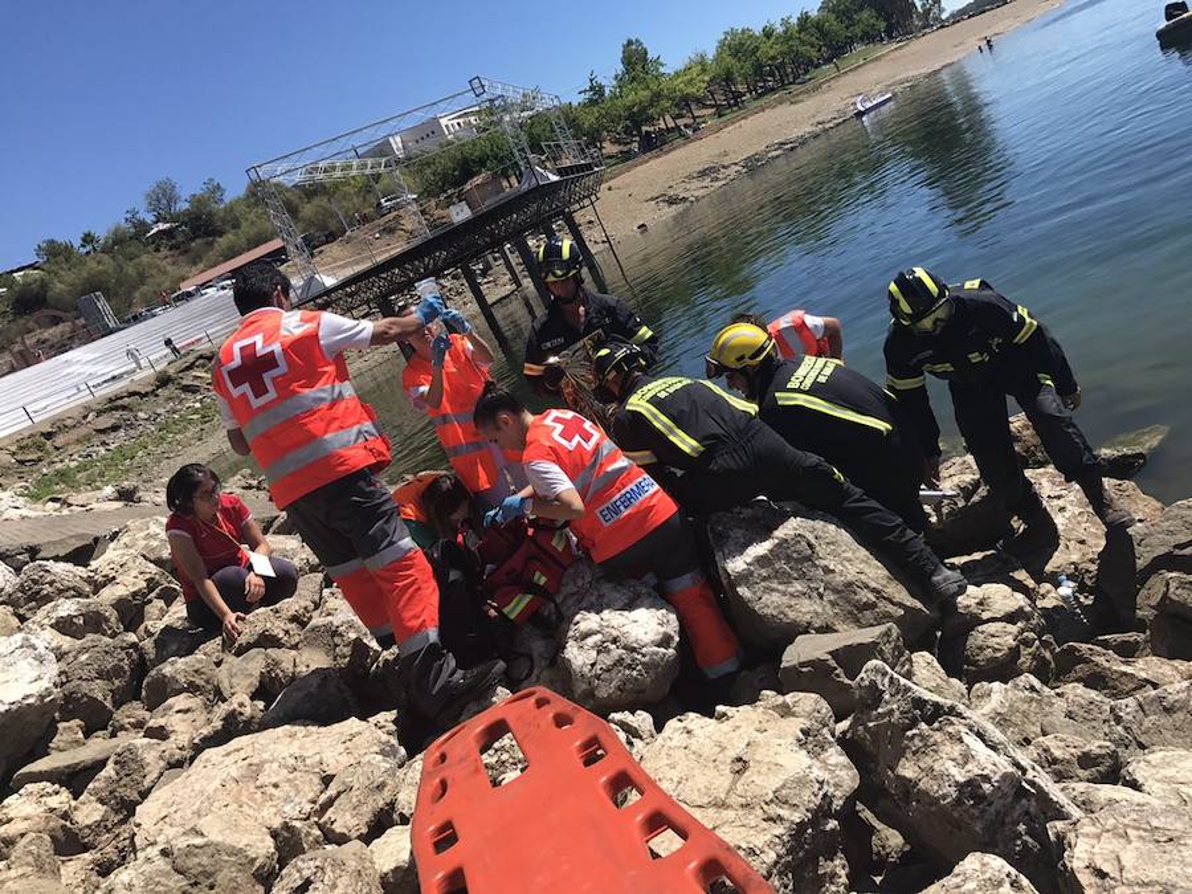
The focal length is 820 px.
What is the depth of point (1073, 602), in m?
5.148
